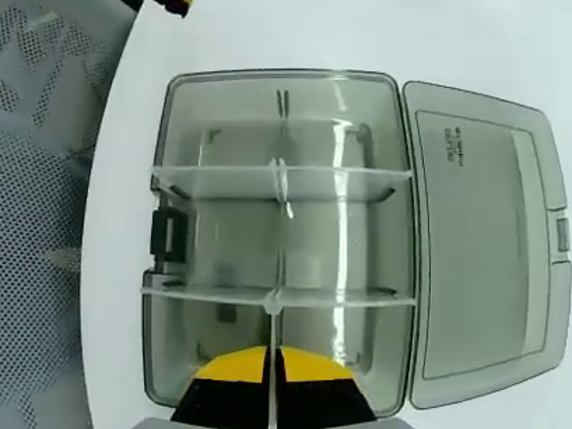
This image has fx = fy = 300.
What is the distance between the camera and the spot at (214, 164)? In cm, please. Answer in a sentence.
The spot at (214, 164) is at a depth of 16.9 cm.

Work out how far the open box at (274, 115) is from the camera's viewpoint. In cm, please. Answer in a sentence.
Along the camera's viewing axis, the open box at (274, 115) is 17.0 cm out.

Tell me how far it is between the open box at (274, 115) and the spot at (214, 164). In cm, please. Answer in a sentence.
The straight-line distance between the open box at (274, 115) and the spot at (214, 164) is 4.6 cm.

Is it more than 10 cm from the camera to the spot at (319, 391)? (yes/no)
no

I'm wondering how far the spot at (477, 362) is from the spot at (381, 235). In cm, please. Answer in a sentence.
The segment joining the spot at (381, 235) and the spot at (477, 362) has a length of 9.6 cm.

Between the spot at (66, 257) and the spot at (477, 362), which is at greater depth? Answer in a sentence.
Between the spot at (66, 257) and the spot at (477, 362), the more distant from the lens is the spot at (66, 257).

From this vantage point, how far off is the spot at (381, 235)? In cm, please. Answer in a sentence.
The distance from the camera to the spot at (381, 235) is 15.5 cm.

